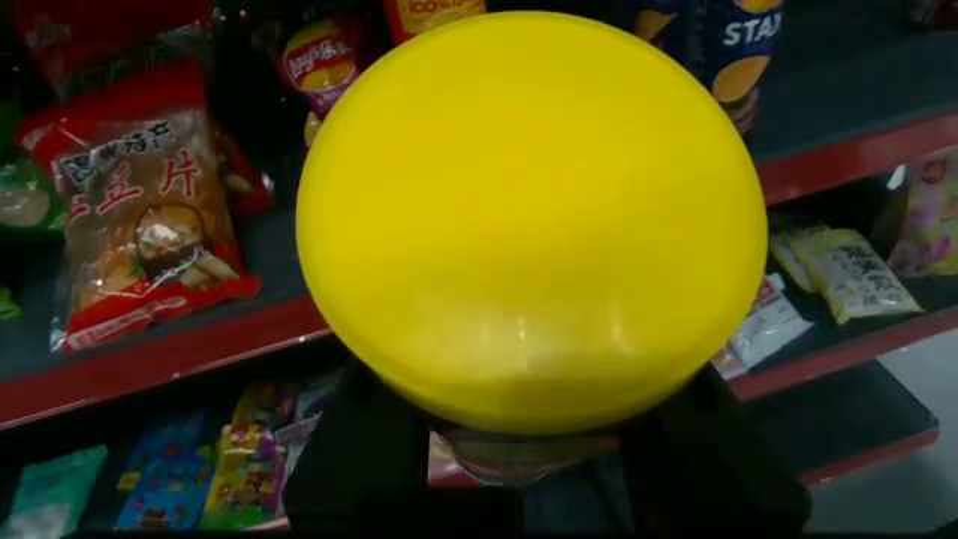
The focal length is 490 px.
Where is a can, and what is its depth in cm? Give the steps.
Position in the image: (734, 27)
Edge pixels: (684, 45), (765, 67)
Apparent span = sqrt((765 - 684)^2 + (67 - 45)^2) = 84 px
Physical span: about 7.2 cm
Distance from the camera = focal length * physical span / apparent span = 490 * 7.2 / 84 = 42.0 cm
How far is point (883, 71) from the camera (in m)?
0.538
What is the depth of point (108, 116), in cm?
49.3
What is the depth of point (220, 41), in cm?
55.8
